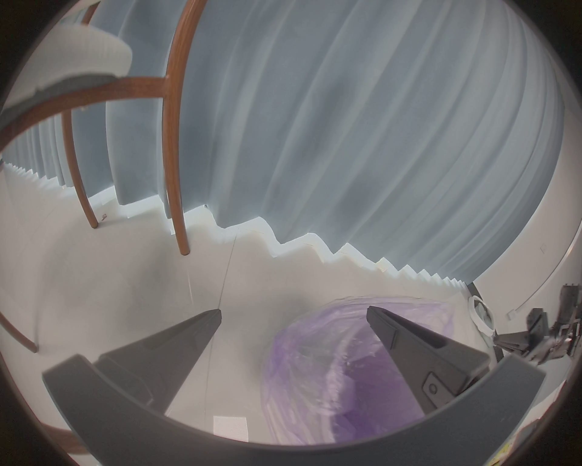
Input: Tell me the distance between the camera and point <321, 262>. Use a full sentence.
Output: The z-distance from the camera to point <321, 262> is 59cm.
Input: Tell me the distance between the camera and point <429, 193>. Use a full sentence.
Output: The z-distance from the camera to point <429, 193> is 42cm.
Input: Tell me the distance between the camera and point <171, 323>. Use a full sentence.
Output: The z-distance from the camera to point <171, 323> is 27cm.
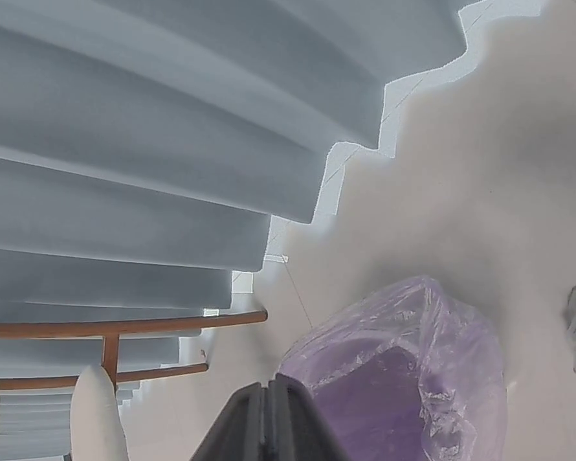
Input: Tell me the distance between the camera and point <43, 157>. Use a full sentence.
Output: The z-distance from the camera to point <43, 157> is 35cm.
Input: Tell me the distance between the camera and point <19, 14>. Use a full sentence.
Output: The z-distance from the camera to point <19, 14> is 26cm.
Input: Tell me the distance between the camera and point <345, 153>. Use a full sentence.
Output: The z-distance from the camera to point <345, 153> is 71cm.
